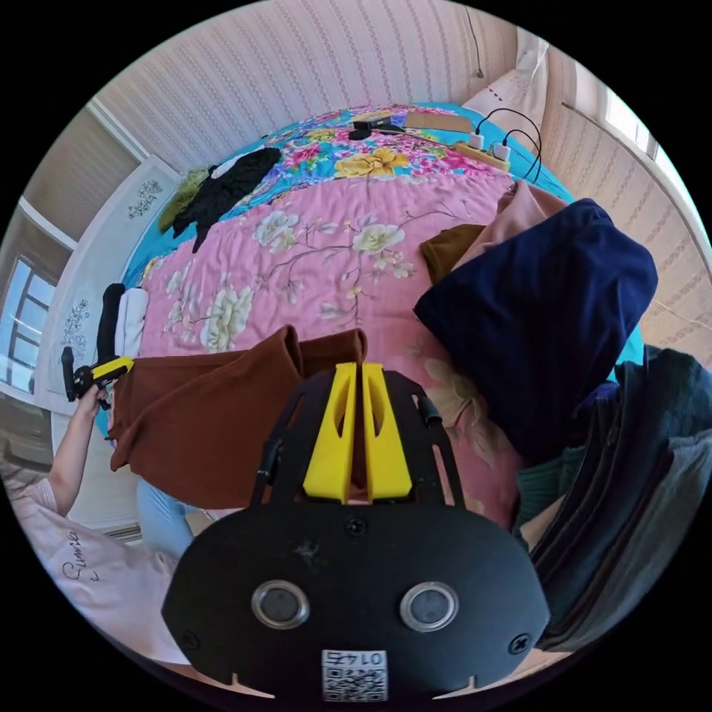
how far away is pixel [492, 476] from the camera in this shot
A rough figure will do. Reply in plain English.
I'd estimate 20 centimeters.

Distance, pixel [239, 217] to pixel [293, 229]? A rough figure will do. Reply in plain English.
I get 25 centimeters.

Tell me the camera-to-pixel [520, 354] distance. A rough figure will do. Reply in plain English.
Looks like 15 centimeters.

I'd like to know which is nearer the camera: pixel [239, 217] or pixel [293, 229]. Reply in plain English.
I'd say pixel [293, 229].

